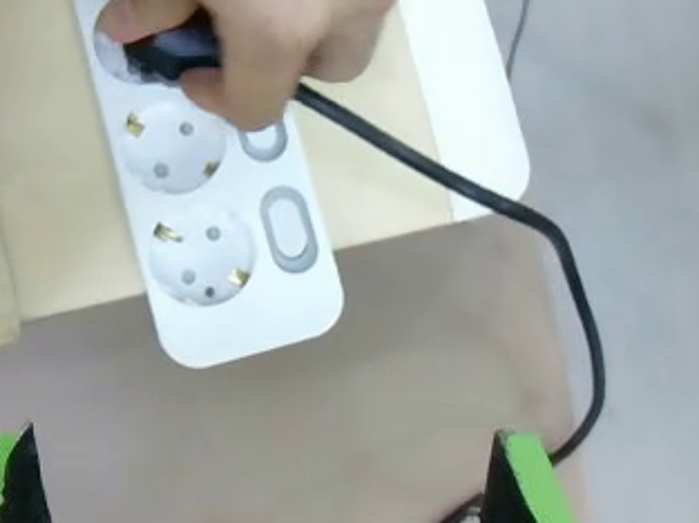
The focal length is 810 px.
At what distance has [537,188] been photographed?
1.393 meters

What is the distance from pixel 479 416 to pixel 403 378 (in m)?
0.045

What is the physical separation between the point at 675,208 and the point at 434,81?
124.7cm

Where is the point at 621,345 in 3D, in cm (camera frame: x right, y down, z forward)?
(49.8, 15.3, 141.8)

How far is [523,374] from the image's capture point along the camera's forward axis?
16.07 inches

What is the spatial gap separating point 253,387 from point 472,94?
0.169 m

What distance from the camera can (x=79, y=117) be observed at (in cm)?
31.9

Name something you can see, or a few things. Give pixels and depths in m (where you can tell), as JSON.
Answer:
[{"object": "cable", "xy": [412, 155]}, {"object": "power strip", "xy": [242, 287], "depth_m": 0.289}]

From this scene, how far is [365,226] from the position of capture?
13.43 inches

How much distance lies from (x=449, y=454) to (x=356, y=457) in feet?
0.158

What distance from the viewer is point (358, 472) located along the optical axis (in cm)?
39.0

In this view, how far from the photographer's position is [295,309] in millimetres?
293

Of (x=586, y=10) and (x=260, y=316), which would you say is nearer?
(x=260, y=316)

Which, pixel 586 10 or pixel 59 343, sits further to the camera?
pixel 586 10

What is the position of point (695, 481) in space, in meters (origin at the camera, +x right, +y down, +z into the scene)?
(0.681, 0.425, 1.447)

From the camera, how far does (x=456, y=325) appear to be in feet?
1.317

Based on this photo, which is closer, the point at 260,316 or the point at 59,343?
the point at 260,316

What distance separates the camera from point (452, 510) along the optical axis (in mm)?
399
